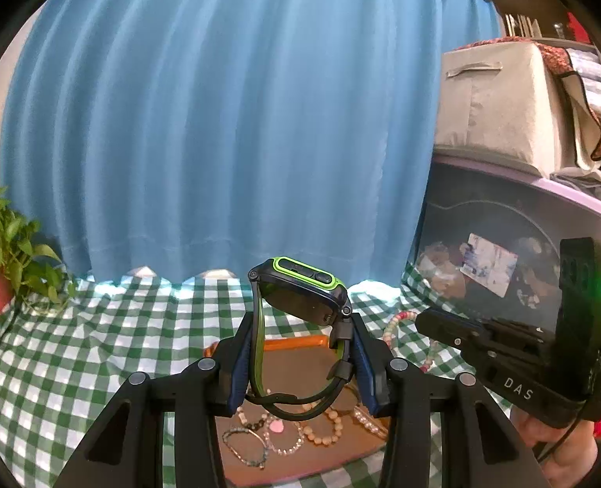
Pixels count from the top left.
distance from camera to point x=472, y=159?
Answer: 0.457 meters
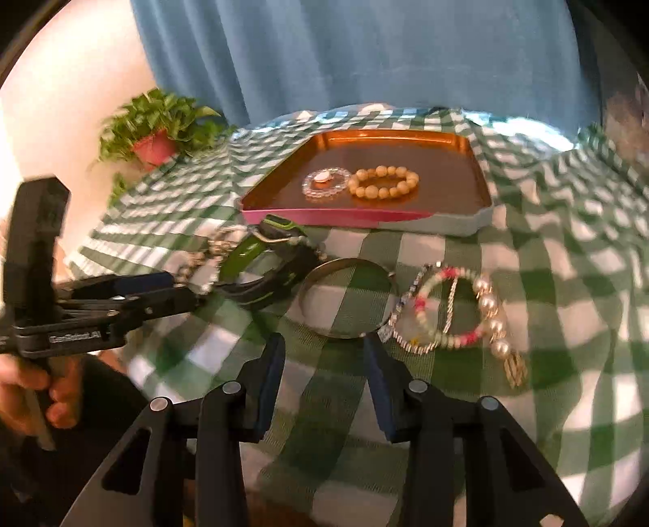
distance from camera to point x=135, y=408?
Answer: 0.121 meters
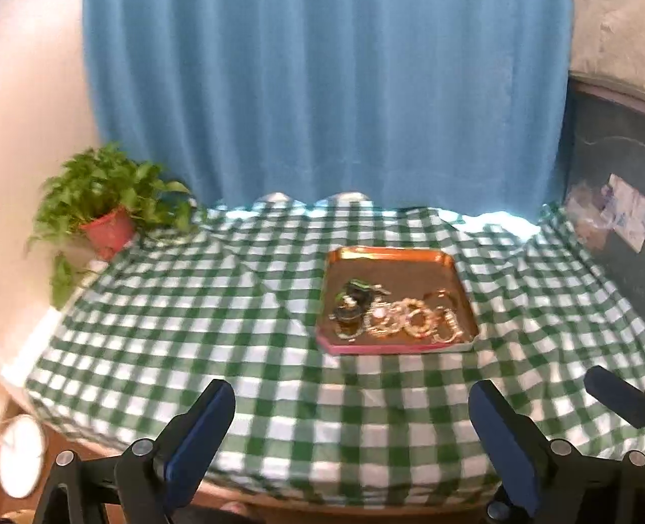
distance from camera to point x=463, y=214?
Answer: 0.718 meters
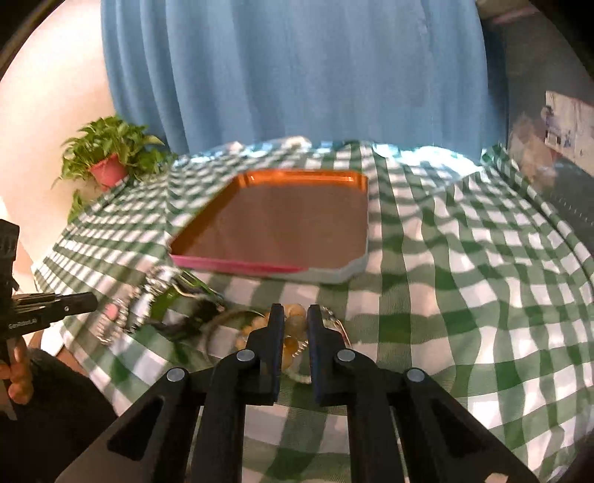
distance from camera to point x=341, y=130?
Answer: 0.484 meters
